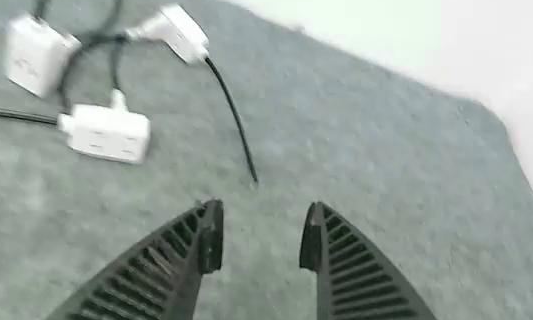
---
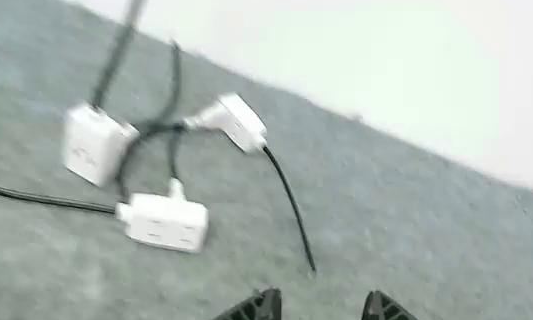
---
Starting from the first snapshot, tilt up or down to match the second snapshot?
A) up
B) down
A
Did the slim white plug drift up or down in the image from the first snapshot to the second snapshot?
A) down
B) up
A
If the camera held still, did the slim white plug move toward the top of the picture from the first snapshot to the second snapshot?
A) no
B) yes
A
